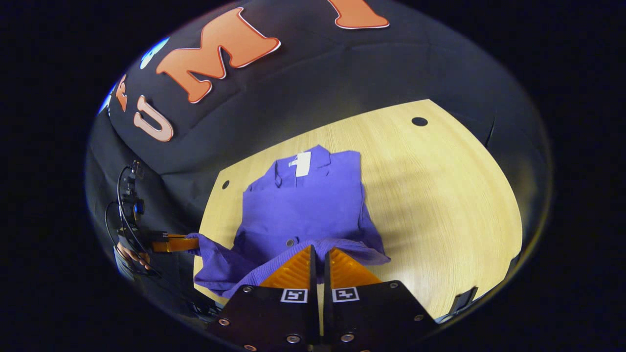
Q: How far back from the lens is the surface at (387,153) in mm? Answer in a sentence.
A: I'd estimate 381 mm.
Q: What's the depth to the surface at (196,211) in mm? Tell me briefly.
A: 848 mm or so.
Q: What depth does the camera see the surface at (398,260) at in mm? Answer in a sentence.
A: Its depth is about 214 mm.
